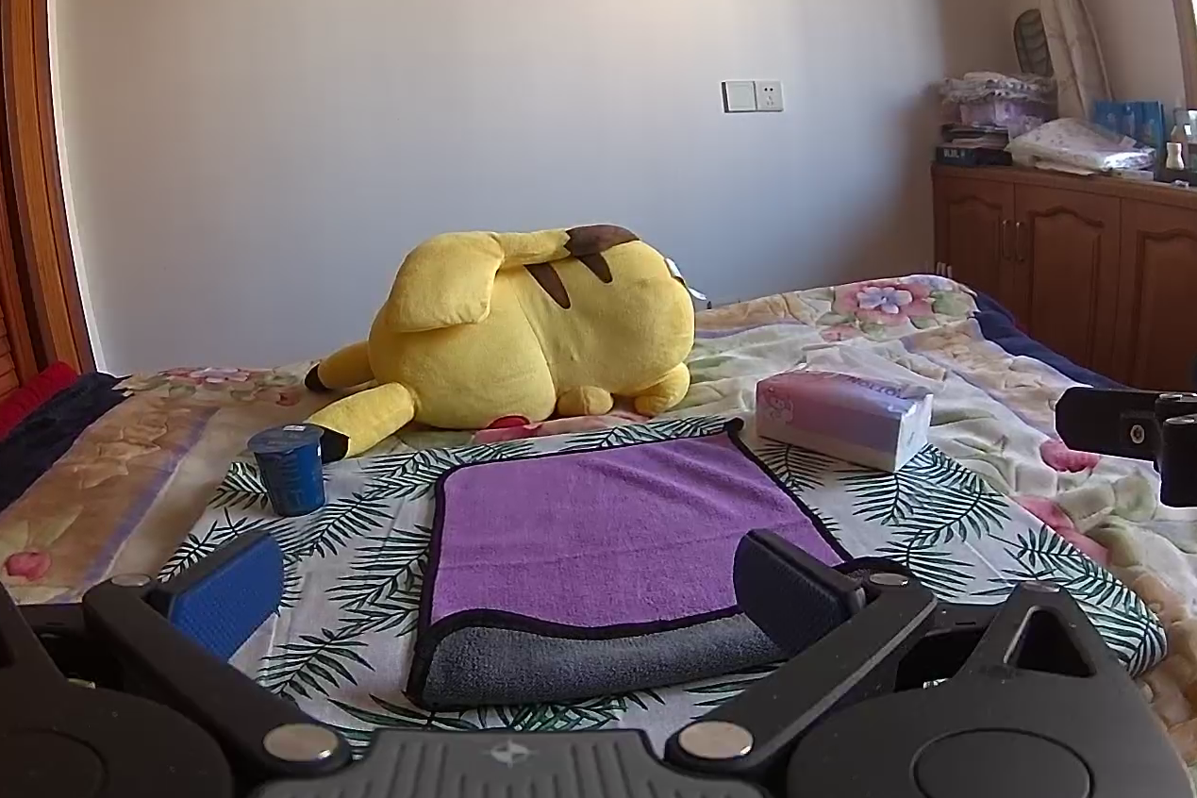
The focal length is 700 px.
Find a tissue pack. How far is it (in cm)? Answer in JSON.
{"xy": [847, 419], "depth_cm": 57.0}
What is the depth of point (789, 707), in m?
0.064
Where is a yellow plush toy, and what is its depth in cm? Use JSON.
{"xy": [536, 339], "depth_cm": 80.0}
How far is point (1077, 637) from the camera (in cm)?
6.5
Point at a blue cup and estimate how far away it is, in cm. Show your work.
Pixel: (290, 471)
Opposite edges: (284, 427), (288, 517)
Apparent size = sqrt((288 - 284)^2 + (517 - 427)^2) = 90 px
Real size ≈ 8.0 cm
Distance = focal length * real size / apparent size = 700 * 8.0 / 90 = 62.2 cm
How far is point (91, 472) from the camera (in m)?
0.661
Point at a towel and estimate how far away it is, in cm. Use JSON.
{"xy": [602, 551], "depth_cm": 48.7}
